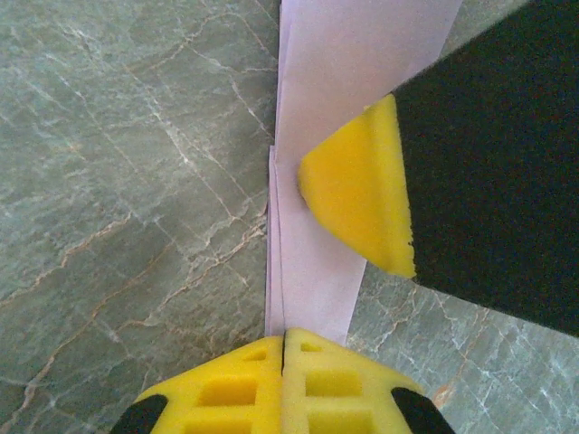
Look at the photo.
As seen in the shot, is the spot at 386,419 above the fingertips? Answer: No.
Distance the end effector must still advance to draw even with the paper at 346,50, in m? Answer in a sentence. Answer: To be level with the paper at 346,50, the gripper must still advance 0.048 metres.
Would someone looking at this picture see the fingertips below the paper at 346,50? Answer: Yes.
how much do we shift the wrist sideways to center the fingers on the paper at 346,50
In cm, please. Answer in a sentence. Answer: Measured left/right from the fingertips, the paper at 346,50 sits 1.6 centimetres to the right.
